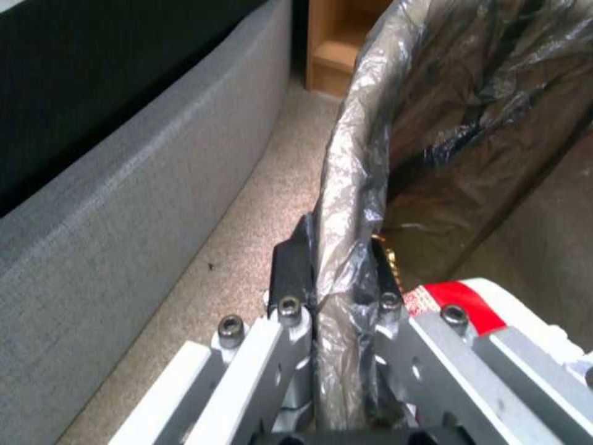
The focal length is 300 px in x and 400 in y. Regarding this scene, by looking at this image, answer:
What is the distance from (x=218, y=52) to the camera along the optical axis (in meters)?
0.478

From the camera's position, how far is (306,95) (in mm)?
809

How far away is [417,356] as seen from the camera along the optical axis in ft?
0.273

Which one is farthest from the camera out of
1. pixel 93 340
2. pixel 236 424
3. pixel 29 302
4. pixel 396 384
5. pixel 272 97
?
pixel 272 97

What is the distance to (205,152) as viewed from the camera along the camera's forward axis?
472 mm

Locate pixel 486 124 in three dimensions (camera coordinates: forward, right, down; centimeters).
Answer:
(17.5, 11.2, -4.4)

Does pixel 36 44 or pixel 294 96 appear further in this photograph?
pixel 294 96

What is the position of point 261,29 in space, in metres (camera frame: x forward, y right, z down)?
(0.547, -0.061, -0.267)

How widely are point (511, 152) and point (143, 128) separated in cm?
38.1

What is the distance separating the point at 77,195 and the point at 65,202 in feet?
0.039

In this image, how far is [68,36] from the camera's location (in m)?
0.258

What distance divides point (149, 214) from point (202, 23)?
0.726 ft

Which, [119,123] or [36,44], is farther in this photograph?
[119,123]

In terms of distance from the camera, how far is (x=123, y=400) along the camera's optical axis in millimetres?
395

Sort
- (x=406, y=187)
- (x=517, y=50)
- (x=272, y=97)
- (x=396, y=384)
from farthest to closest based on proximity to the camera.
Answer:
1. (x=272, y=97)
2. (x=406, y=187)
3. (x=517, y=50)
4. (x=396, y=384)

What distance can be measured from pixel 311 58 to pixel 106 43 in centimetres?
56.6

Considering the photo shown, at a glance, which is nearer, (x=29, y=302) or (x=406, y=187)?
(x=406, y=187)

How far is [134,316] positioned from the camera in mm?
423

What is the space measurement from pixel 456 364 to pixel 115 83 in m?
0.381

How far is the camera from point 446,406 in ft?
0.242

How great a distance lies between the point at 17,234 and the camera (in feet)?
0.896

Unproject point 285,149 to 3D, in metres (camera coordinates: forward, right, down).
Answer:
(0.684, -0.023, -0.128)

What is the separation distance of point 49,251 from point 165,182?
148mm
